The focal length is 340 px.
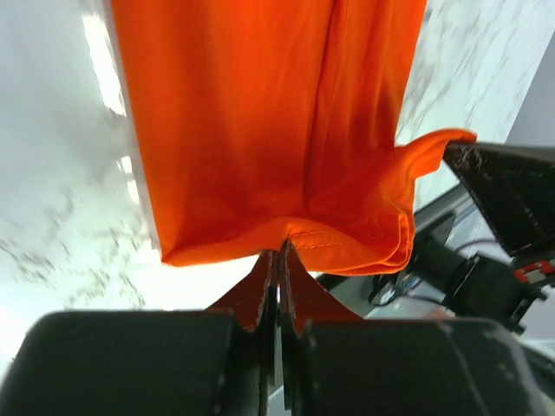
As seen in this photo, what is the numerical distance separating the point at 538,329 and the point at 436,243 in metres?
0.150

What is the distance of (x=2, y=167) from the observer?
0.423 feet

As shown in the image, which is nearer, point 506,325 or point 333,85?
point 333,85

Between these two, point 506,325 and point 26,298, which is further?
point 506,325

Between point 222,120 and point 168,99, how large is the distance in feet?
0.103

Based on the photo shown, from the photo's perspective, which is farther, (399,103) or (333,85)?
(399,103)

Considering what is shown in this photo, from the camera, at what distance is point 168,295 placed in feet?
0.715

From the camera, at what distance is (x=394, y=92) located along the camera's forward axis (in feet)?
0.813

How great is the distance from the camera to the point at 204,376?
0.100 feet

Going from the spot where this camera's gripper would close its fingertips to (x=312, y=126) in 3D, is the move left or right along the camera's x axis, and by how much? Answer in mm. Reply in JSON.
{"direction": "right", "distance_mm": 21}

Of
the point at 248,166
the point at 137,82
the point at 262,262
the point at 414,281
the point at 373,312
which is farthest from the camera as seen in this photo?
the point at 414,281

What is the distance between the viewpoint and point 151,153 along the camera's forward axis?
164mm

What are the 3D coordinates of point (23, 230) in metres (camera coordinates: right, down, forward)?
(-0.111, 0.009, 0.144)

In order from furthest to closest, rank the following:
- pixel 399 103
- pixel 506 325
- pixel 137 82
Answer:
pixel 506 325 > pixel 399 103 > pixel 137 82

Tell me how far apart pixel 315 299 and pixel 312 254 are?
80 millimetres

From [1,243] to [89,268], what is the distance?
0.041 m

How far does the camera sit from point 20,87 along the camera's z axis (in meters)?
0.122

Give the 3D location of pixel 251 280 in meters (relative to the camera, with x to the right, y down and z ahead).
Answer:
(-0.009, 0.021, 0.101)

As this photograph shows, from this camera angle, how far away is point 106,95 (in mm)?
141

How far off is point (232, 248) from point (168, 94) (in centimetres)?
8.7

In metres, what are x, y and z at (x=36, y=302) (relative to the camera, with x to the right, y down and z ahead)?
(-0.119, 0.045, 0.162)

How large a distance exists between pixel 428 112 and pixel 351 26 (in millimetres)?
168

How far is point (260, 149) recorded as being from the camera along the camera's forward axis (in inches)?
8.04

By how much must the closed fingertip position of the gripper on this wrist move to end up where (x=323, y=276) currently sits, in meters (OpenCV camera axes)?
(0.045, 0.052, 0.212)

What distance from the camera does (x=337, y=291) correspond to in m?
0.388

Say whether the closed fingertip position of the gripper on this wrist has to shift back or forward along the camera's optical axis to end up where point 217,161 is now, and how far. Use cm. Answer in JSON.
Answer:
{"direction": "forward", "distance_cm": 4.0}

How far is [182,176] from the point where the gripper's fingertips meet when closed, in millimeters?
69
